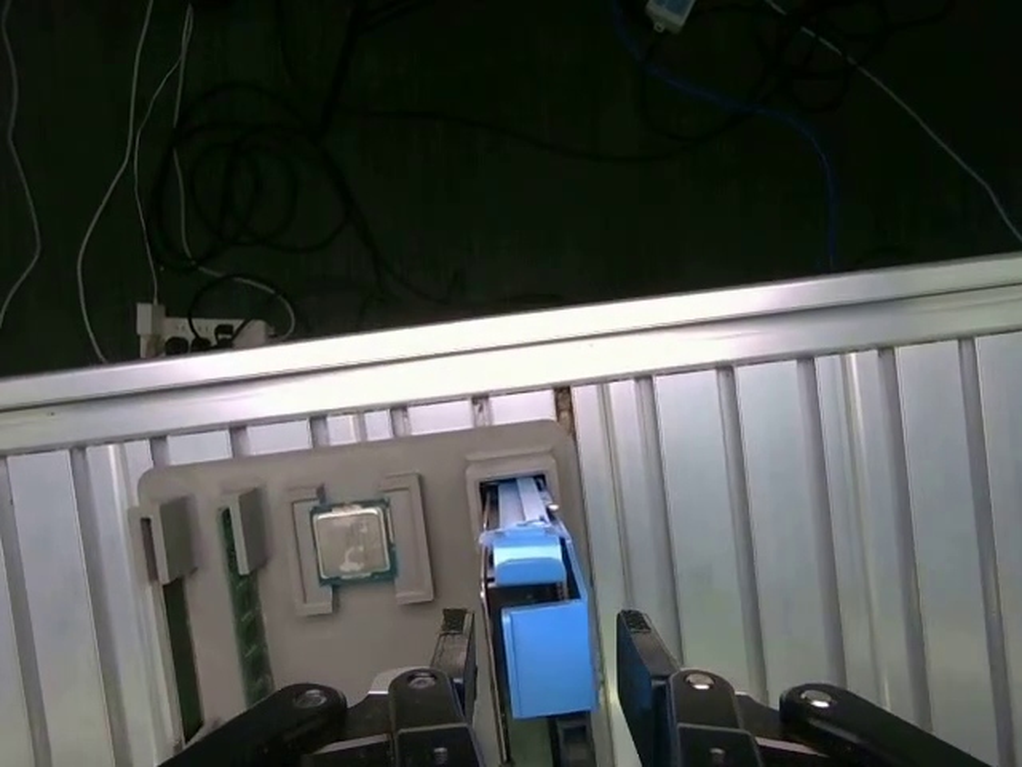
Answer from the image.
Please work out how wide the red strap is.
This image doesn't seem to have a red strap in it.

2.2cm wide hole, the processor chip pass or not
No.

Where in the image do you see a grey tray, and how far from the camera (in cm)?
(431, 456), 29.9cm

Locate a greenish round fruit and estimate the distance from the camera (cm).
I'd need a view that shows the greenish round fruit, and this one doesn't.

Point to a memory stick.
(245, 609)

